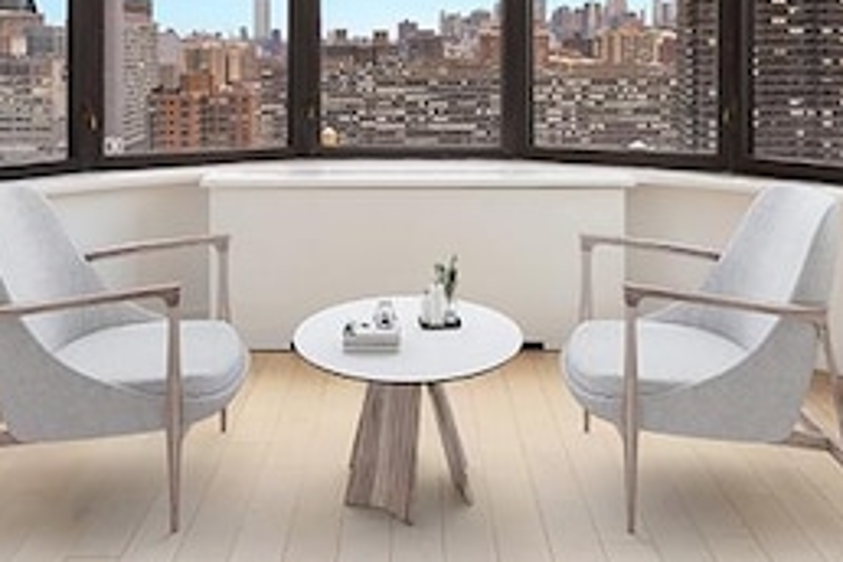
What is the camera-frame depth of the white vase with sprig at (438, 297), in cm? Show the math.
Opposite edges: (437, 261), (441, 330)
Actual size across the view ~ 21.9 cm
Size in the image = sqrt((441 - 437)**2 + (330 - 261)**2) = 69 px
Focal length ~ 1220 px
Distance = focal length * actual size / size in the image = 1220 * 21.9 / 69 = 387.2 cm
